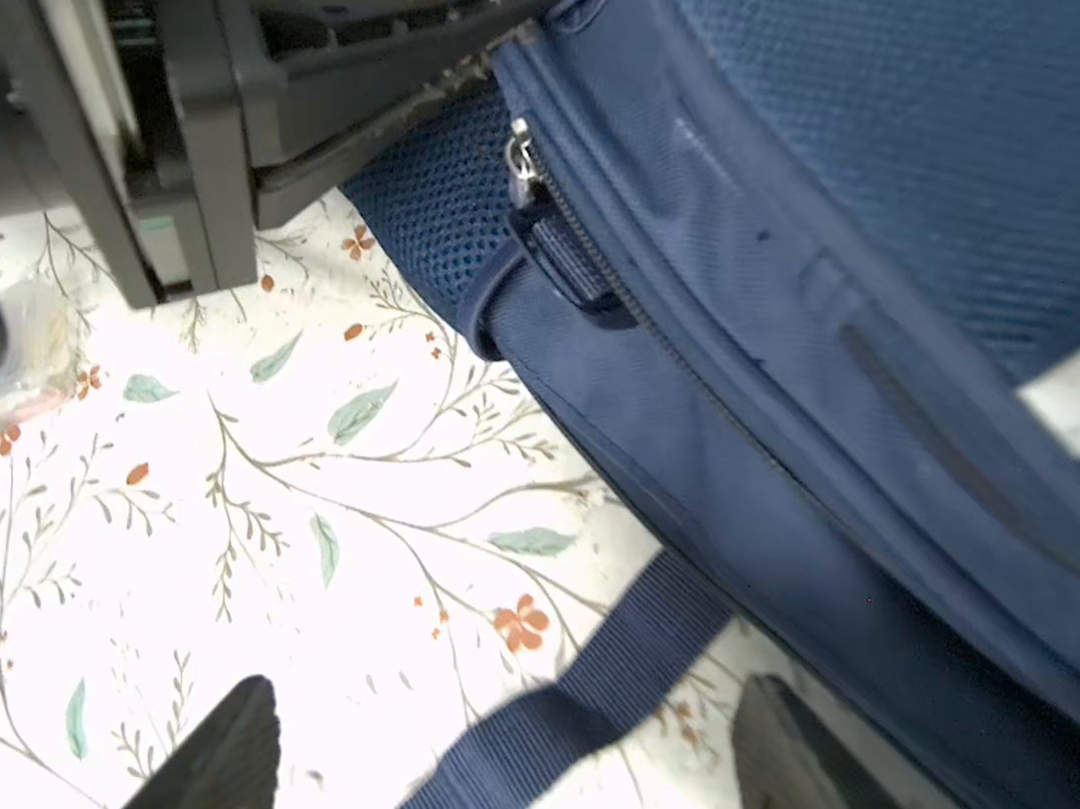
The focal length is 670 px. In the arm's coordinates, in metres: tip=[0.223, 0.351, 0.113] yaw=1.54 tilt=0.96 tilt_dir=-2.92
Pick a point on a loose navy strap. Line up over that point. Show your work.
Loose navy strap: pixel (553, 743)
Where the gripper would land: (626, 695)
Error right in the image ~ -0.021 m
Error up in the image ~ -0.011 m
Image right, in the arm's axes = (cos(yaw), sin(yaw)) = (cos(1.54), sin(1.54)) = (0.031, 1.000)
Image up, in the arm's axes = (-sin(yaw), cos(yaw)) = (-1.000, 0.031)
Move = error right * image right + error up * image up = -0.021 * (0.031, 1.000) + (-0.011) * (-1.000, 0.031) = (0.010, -0.021) m
Target = tip + move = (0.223, 0.351) + (0.010, -0.021) = (0.233, 0.330) m
Distance to move = sqrt(0.010**2 + (-0.021)**2) = 0.023 m
Already lined up (within 0.02 m)? 0.023 >= 0.02, so no
